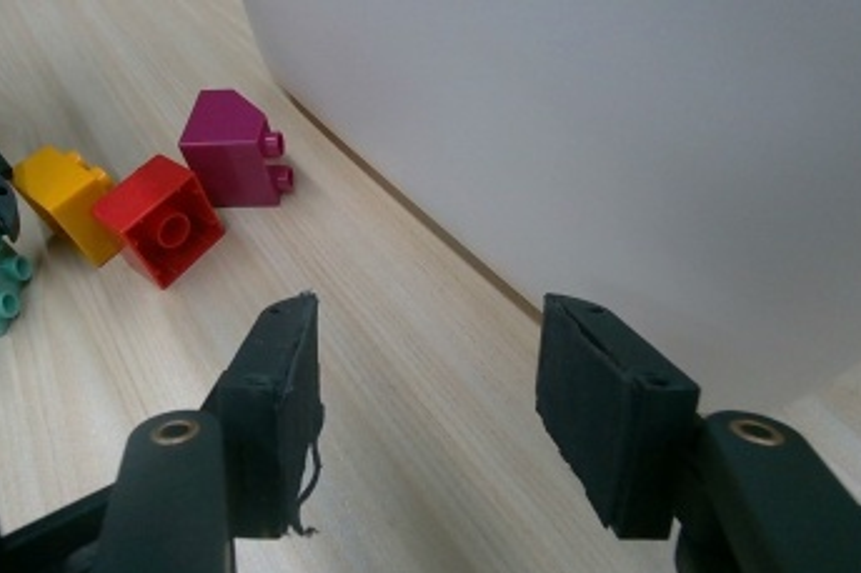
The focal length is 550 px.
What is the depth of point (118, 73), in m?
0.273
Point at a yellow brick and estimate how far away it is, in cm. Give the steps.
Position in the image: (61, 183)
Edges: (50, 225), (103, 172)
Size in the image = sqrt((103 - 50)**2 + (225 - 172)**2) = 75 px
Actual size ~ 2.5 cm
Depth = focal length * actual size / size in the image = 550 * 2.5 / 75 = 18.3 cm
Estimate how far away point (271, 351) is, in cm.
8.0
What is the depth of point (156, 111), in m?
0.253
